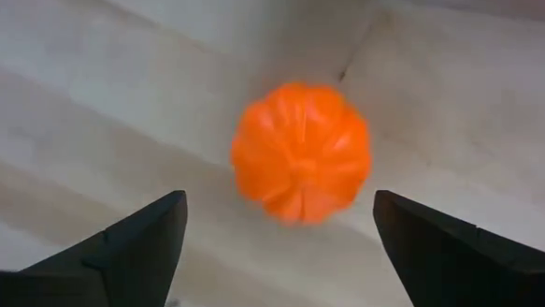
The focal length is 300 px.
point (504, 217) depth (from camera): 14 centimeters.
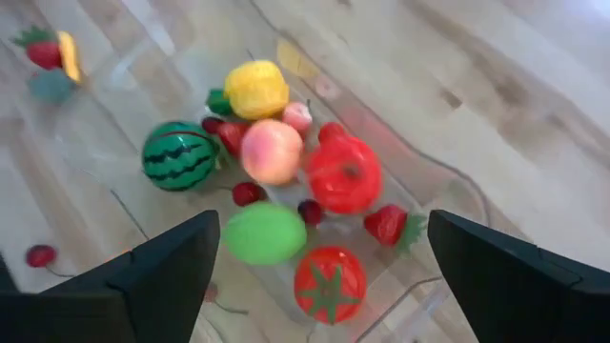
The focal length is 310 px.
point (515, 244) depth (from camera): 8 centimeters.
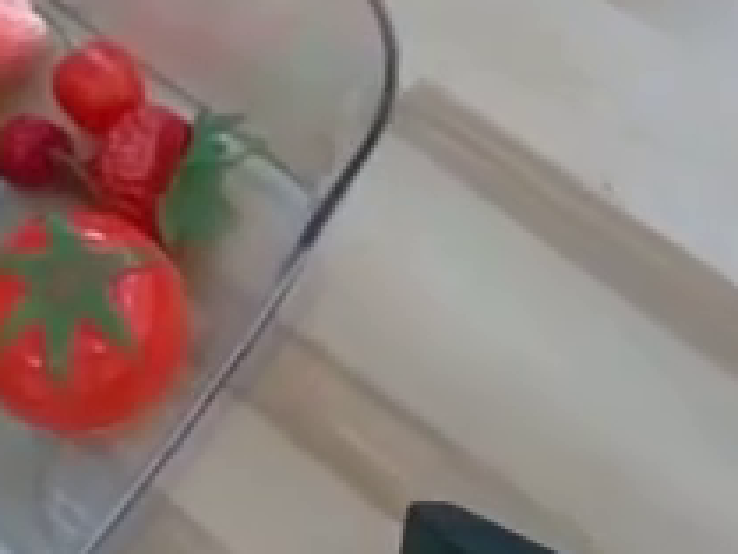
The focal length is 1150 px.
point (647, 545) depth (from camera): 30 centimeters.
